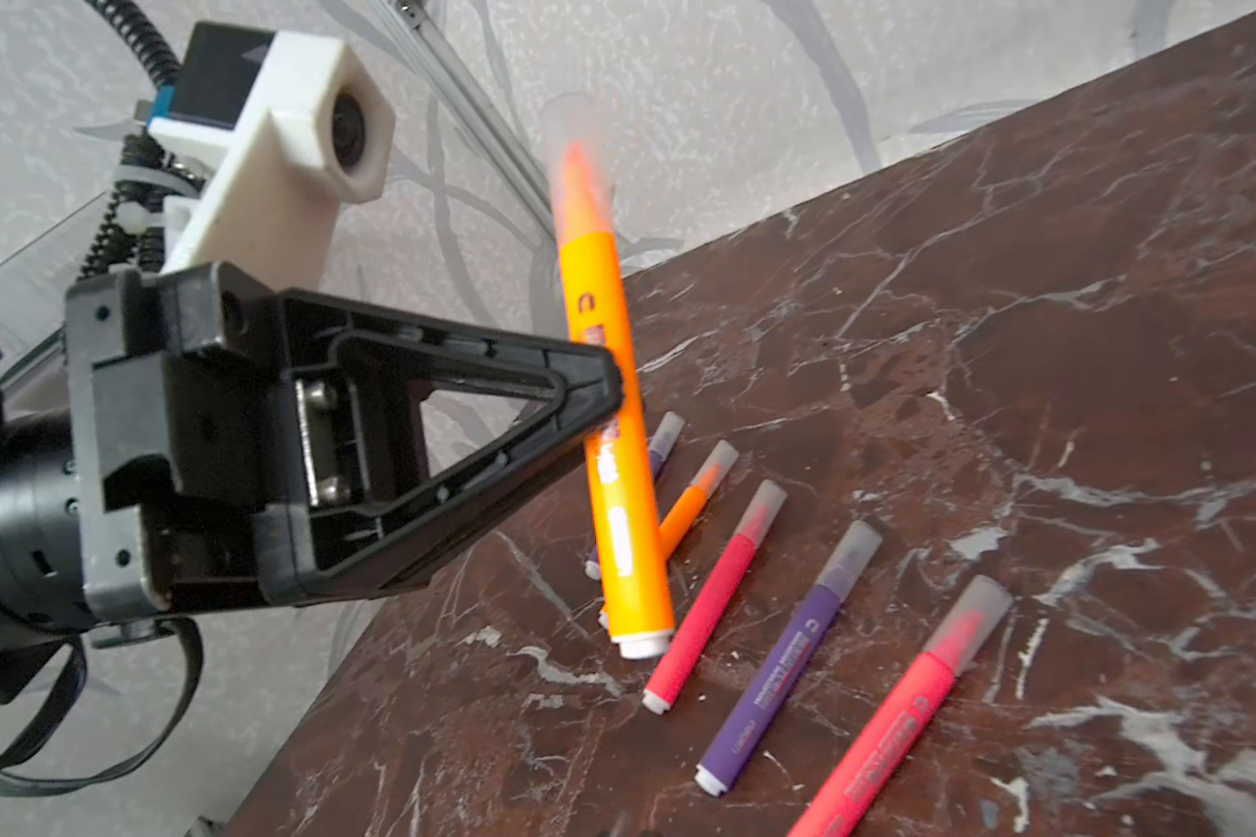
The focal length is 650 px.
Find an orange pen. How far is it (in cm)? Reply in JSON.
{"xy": [639, 609], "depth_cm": 15.7}
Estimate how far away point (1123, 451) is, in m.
0.264
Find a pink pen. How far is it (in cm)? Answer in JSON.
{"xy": [716, 592], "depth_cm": 34.6}
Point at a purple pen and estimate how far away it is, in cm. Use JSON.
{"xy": [716, 774], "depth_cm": 27.6}
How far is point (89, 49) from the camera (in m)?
0.573
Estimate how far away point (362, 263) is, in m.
0.716
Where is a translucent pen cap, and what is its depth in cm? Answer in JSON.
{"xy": [858, 544], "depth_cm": 30.7}
